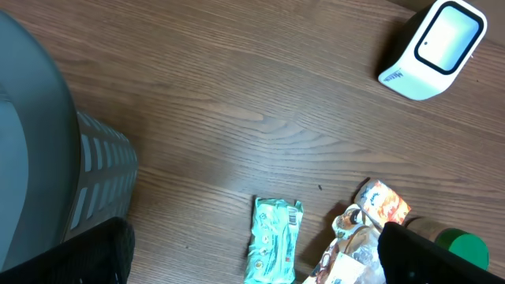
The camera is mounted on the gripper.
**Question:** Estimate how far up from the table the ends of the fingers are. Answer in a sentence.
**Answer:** The tips are 11.5 in up.

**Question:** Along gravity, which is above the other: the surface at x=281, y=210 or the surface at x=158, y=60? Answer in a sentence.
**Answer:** The surface at x=281, y=210 is higher.

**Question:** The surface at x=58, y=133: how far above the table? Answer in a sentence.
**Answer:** It's 11.0 in up.

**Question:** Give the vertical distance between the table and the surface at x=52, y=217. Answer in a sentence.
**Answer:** It's 11.1 in up.

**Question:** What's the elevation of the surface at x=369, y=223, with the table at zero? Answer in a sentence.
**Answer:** It's 1.0 in up.

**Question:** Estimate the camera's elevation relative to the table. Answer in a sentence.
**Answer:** The camera is at 15.3 in.

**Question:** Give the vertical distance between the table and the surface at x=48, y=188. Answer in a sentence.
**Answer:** It's 11.1 in up.

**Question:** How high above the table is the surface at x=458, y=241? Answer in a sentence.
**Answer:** Its height is 3.3 in.

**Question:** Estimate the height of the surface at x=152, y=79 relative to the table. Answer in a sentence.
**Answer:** It's 0.0 in up.

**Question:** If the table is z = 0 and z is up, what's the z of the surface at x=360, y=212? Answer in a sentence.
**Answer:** It's 1.0 in up.

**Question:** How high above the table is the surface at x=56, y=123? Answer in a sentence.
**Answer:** Its height is 11.1 in.

